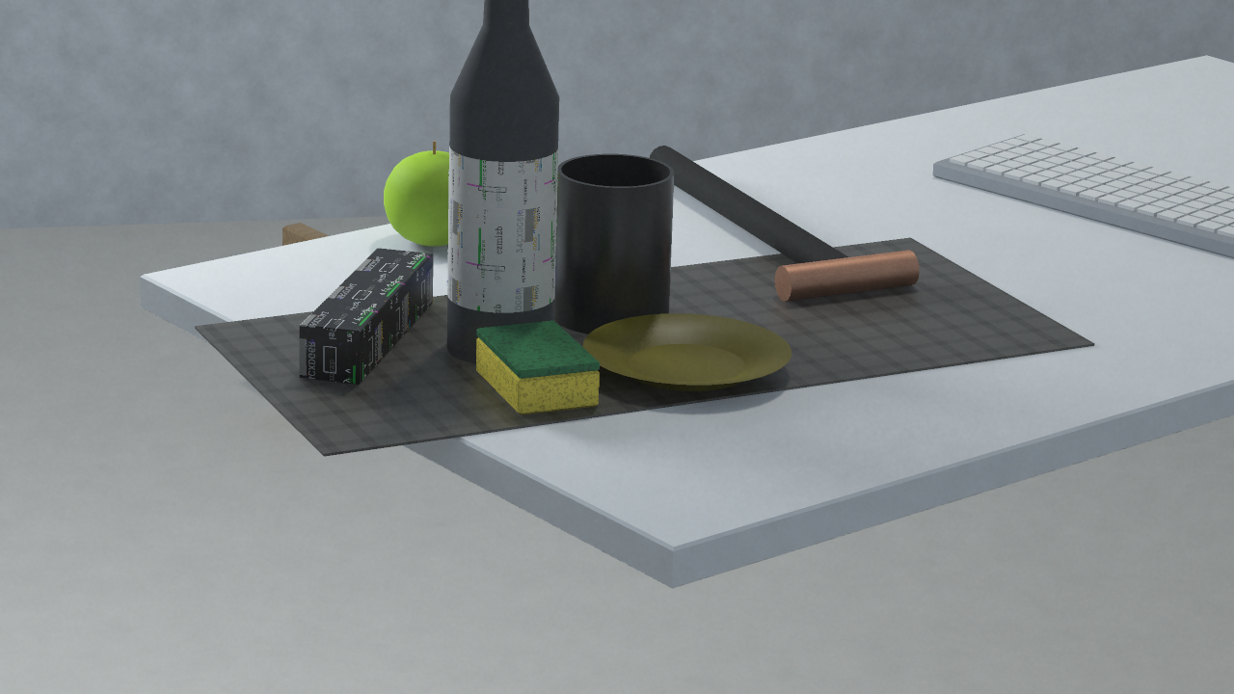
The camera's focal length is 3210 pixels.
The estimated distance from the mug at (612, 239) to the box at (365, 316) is 0.2 m.
